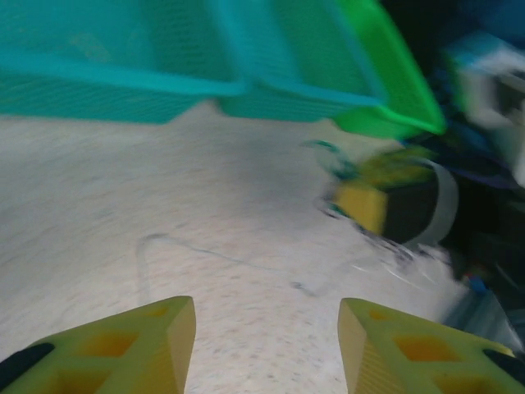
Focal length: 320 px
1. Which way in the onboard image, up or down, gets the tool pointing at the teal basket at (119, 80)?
Up.
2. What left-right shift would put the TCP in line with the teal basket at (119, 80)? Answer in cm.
10.0 cm left.
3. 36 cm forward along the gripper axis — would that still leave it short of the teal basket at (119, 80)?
No.
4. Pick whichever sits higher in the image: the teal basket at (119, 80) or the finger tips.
The teal basket at (119, 80).
